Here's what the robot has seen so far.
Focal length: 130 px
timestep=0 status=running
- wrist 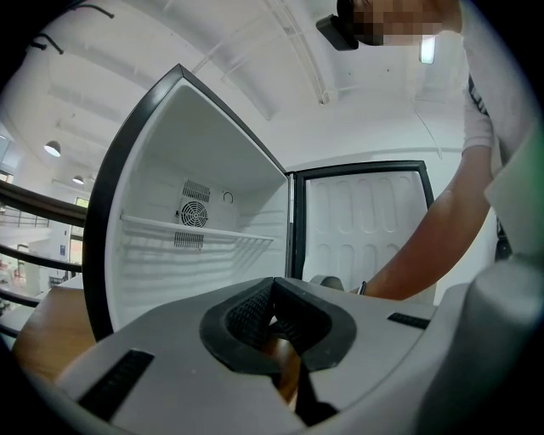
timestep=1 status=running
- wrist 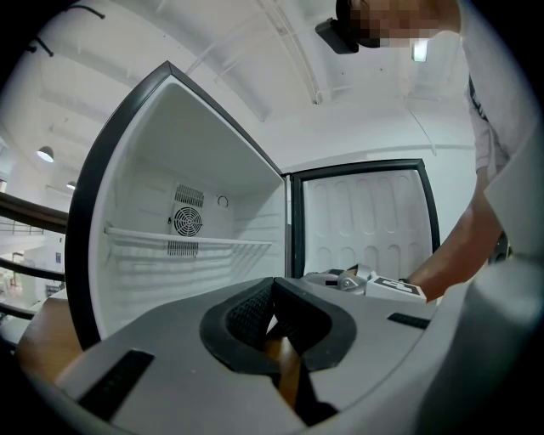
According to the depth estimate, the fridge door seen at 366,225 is 30.8cm from the camera.
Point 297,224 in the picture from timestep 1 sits 38.7cm from the camera.
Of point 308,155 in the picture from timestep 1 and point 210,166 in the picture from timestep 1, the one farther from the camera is point 308,155 in the picture from timestep 1.
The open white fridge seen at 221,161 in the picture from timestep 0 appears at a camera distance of 33.0cm.
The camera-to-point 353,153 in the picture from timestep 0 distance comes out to 182.4cm.
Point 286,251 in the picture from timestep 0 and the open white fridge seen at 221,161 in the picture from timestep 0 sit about 33.1cm from each other.
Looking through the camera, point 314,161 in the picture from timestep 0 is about 219.0cm away.
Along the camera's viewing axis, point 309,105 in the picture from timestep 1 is 236.1cm out.
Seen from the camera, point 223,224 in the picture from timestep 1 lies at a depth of 44.8cm.
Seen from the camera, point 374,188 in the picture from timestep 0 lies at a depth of 31.9cm.
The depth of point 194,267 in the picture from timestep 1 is 33.6cm.
